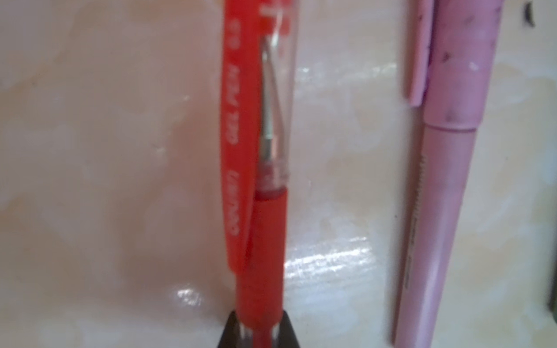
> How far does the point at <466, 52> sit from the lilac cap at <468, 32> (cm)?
0.4 cm
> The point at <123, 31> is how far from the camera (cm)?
6.7 cm
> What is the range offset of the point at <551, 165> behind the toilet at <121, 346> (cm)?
I can't see the toilet here.
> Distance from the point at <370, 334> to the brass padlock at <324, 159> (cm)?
No brass padlock in view, so I can't say.
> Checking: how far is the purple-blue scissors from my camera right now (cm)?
No purple-blue scissors in view, so I can't say.
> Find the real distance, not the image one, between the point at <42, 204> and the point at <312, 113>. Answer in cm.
7.8 cm
